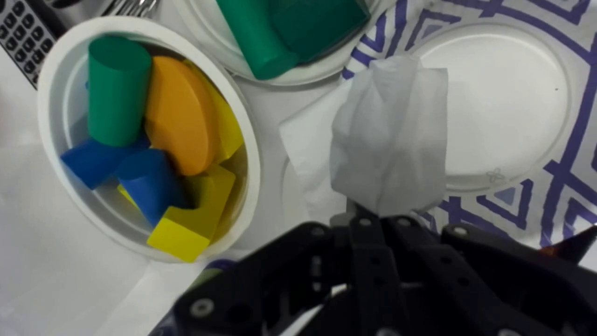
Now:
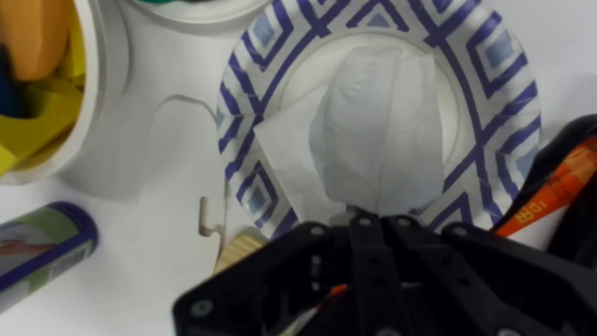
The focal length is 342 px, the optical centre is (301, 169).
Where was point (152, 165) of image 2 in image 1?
[292, 211]
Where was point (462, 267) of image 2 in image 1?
on the gripper
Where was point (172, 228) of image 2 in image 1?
hidden
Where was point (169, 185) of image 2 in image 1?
hidden
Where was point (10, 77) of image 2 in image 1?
[177, 174]
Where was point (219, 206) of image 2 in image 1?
hidden
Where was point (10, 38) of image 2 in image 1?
[172, 143]
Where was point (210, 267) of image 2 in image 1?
hidden
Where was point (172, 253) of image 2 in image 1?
hidden
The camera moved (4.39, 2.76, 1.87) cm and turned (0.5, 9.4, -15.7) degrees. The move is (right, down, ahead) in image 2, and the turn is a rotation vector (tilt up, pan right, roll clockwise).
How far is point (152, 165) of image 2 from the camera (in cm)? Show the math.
Same point in image 1: (292, 211)
Lens distortion: small
Corrected for the turn = (292, 211) rotated by (-0.5, -9.4, 15.7) degrees = (224, 203)
Parallax in x = 224 - 152 = 72 px
Pixels from centre = 224 - 301 = -77 px
Depth = (focal length * move right - pixels from centre * move ahead) / parallax = (342 * 4.39 - (-77) * 1.87) / 72 = (1501.38 - (-143.99)) / 72 = 1645.37 / 72 = 22.9 cm
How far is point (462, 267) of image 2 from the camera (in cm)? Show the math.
Same point in image 1: it moves with the camera, so can't triangulate
Depth by eye: about 9.4 cm
